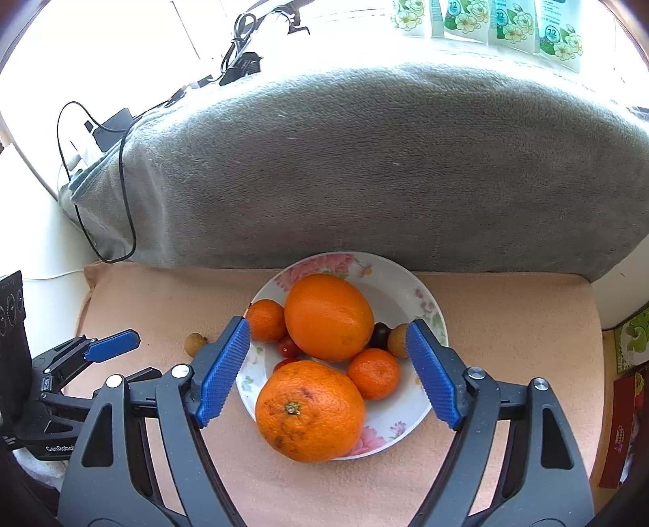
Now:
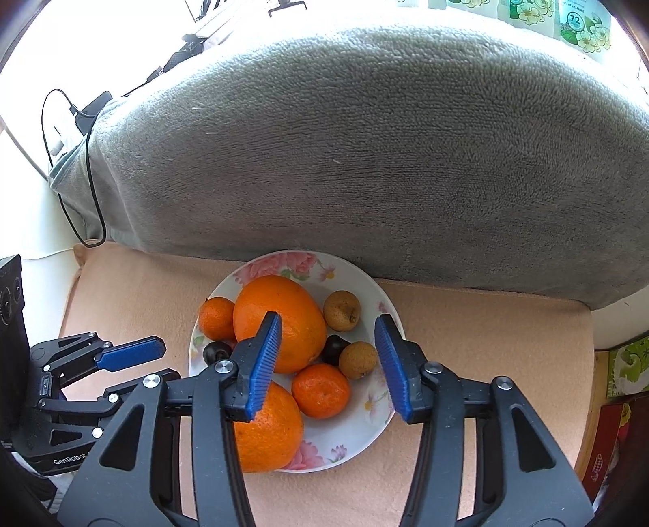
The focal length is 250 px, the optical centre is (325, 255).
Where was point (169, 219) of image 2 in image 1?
[217, 224]
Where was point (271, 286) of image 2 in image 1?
[323, 281]
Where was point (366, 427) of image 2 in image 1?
[419, 401]
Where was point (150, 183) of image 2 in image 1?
[207, 187]
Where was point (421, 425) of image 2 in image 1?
hidden
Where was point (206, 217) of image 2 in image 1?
[258, 221]
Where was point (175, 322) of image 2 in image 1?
[209, 333]
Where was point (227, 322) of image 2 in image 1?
[278, 321]
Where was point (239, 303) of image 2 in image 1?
[291, 300]
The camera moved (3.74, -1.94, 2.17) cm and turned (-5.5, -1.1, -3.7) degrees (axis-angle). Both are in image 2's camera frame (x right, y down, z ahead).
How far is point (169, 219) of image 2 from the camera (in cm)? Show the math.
Match in image 1: (217, 224)
Lens distortion: too large to triangulate
Depth by eye ~ 15.7 cm
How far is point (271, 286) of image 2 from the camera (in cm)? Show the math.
Match in image 1: (323, 281)
Lens distortion: small
Corrected for the turn = (323, 281) rotated by (5.5, 1.1, 3.7) degrees = (327, 257)
Parallax in x = 327 - 271 = 56 px
Pixels from centre = 327 - 325 = 2 px
Depth = (focal length * move right - pixels from centre * move ahead) / parallax = (250 * 3.74 - 2 * 2.17) / 56 = (935 - 4.34) / 56 = 930.66 / 56 = 16.6 cm
